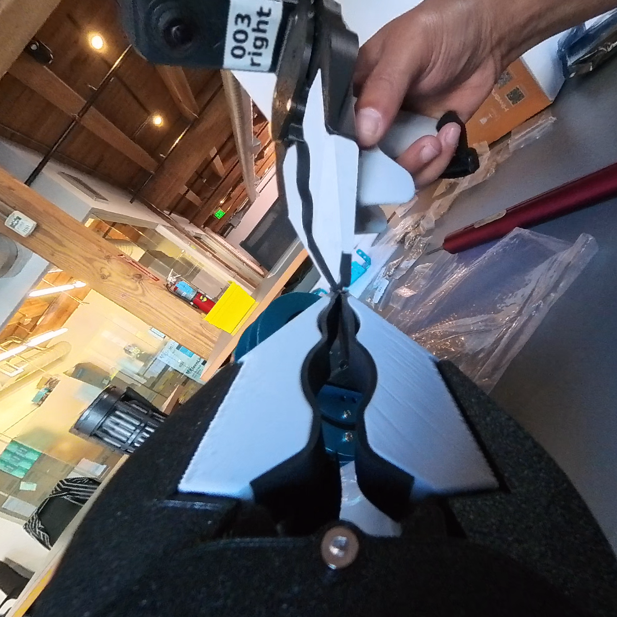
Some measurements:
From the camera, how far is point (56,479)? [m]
Roughly 4.321 m.
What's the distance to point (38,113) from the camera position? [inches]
The depth is 159.4 in.
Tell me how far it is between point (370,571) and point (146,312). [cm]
284.5 cm or so.
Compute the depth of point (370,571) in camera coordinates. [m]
I'd say 0.046 m.
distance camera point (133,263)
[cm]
The depth is 272.5 cm.
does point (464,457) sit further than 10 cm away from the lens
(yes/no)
no
